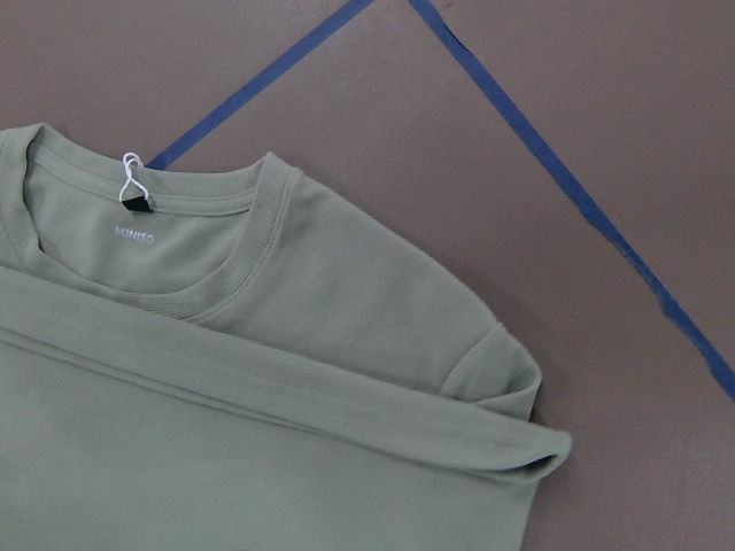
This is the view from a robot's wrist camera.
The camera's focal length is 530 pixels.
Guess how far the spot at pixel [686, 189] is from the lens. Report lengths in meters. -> 0.295
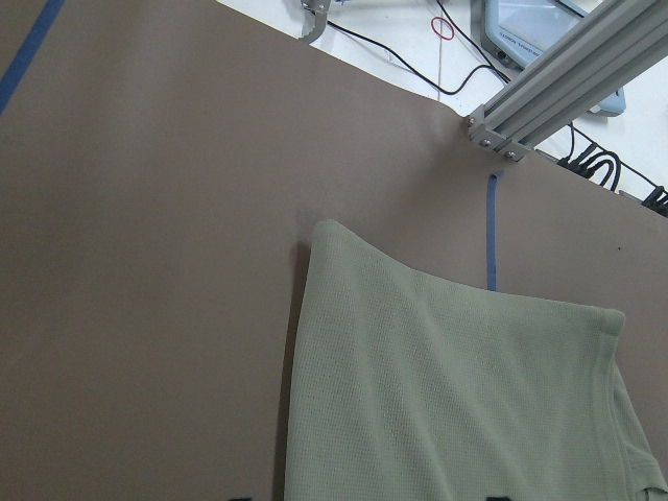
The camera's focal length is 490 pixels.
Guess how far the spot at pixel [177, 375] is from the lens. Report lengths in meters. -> 0.294
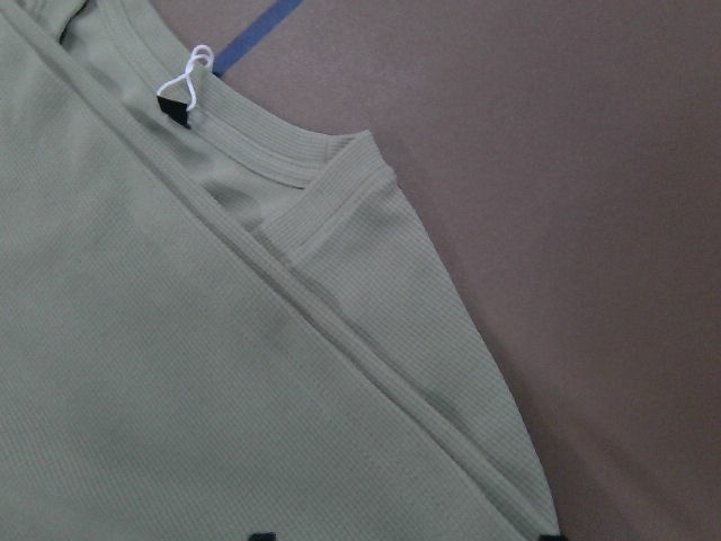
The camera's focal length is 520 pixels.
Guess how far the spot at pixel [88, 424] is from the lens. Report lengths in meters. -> 0.221
